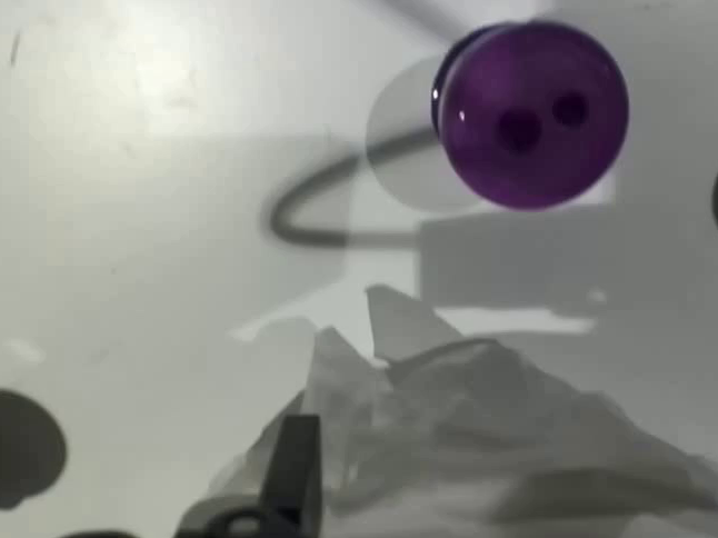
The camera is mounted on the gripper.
The depth at the purple container is 0.191 metres.
The purple container has a width of 0.047 metres.
